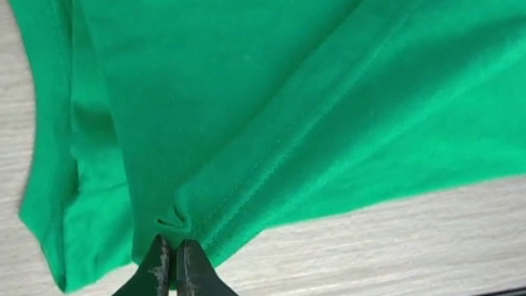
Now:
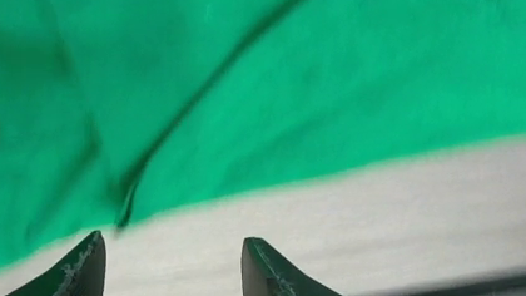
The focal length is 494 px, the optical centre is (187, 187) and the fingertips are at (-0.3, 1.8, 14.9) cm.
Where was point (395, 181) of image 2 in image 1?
[399, 215]
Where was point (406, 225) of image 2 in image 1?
[408, 252]
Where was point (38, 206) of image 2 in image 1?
[104, 241]
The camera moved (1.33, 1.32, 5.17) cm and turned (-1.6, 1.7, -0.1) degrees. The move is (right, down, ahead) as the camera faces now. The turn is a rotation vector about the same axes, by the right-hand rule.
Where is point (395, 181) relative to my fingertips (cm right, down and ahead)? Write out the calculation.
In image 1: (399, 215)
Lens distortion: small, but the point shifts too little to triangulate reliably
Depth ≈ 26.2 cm
Right of the camera = (x − centre x) × depth / focal length = (395 − 187) × 26.2 / 494 = 11.0 cm
Down from the camera = (y − centre y) × depth / focal length = (181 − 187) × 26.2 / 494 = -0.3 cm
Offset = (right, down, depth) − fingertips = (11.0, -0.3, 26.2) − (-0.3, 1.8, 14.9) = (11.3, -2.1, 11.3) cm
Between the fingers? no
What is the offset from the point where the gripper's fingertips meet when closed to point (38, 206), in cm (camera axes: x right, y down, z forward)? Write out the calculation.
In image 1: (104, 241)
Lens distortion: small
Corrected for the turn = (104, 241) rotated by (1.6, -1.7, 0.1) degrees = (89, 227)
Disparity in x = 89 − 38 = 51 px
Pixels from centre = 89 − 187 = -98 px
Depth = (focal length × move right − pixels from centre × move ahead) / disparity = (494 × 1.33 − (-98) × 5.17) / 51 = (657.02 − (-506.66)) / 51 = 1163.68 / 51 = 22.8 cm
Right of the camera = (x − centre x) × depth / focal length = (38 − 187) × 22.8 / 494 = -6.9 cm
Down from the camera = (y − centre y) × depth / focal length = (206 − 187) × 22.8 / 494 = 0.9 cm
Offset = (right, down, depth) − fingertips = (-6.9, 0.9, 22.8) − (-0.3, 1.8, 14.9) = (-6.6, -0.9, 7.9) cm
Between the fingers? no
